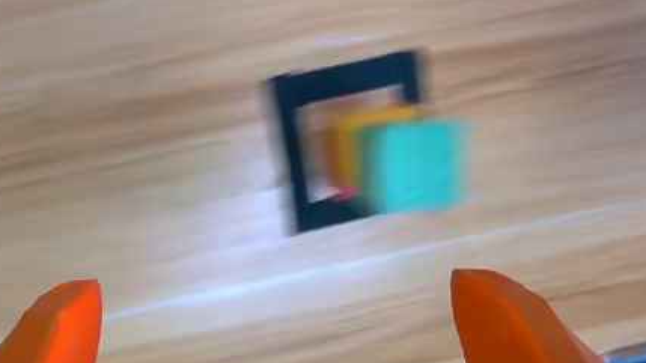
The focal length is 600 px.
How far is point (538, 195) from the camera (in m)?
0.407
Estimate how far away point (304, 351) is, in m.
0.424
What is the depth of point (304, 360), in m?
0.426
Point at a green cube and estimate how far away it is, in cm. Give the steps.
Pixel: (414, 160)
Opposite edges: (412, 122), (412, 211)
Apparent size = 211 - 122 = 89 px
Actual size ≈ 4.1 cm
Distance = focal length * actual size / apparent size = 600 * 4.1 / 89 = 27.6 cm
